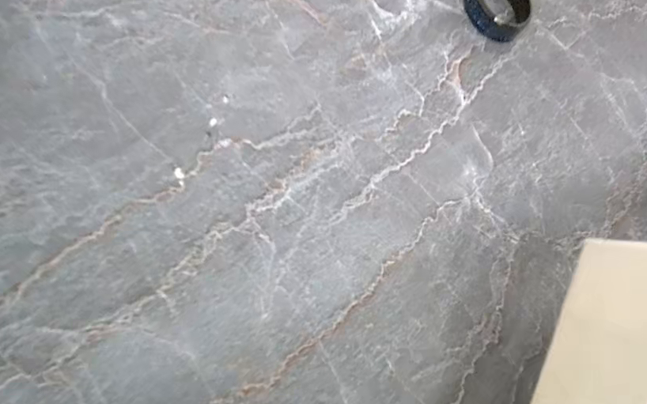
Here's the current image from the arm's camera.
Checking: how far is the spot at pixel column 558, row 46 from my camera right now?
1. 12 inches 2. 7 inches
2.
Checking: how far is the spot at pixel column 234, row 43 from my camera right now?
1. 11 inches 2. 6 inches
2.
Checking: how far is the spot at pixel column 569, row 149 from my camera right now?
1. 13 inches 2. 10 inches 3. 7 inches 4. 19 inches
3.
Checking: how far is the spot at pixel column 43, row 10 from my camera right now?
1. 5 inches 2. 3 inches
1.
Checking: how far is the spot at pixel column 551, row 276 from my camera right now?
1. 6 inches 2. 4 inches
1.
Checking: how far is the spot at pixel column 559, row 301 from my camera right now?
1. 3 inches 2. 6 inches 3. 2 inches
2.
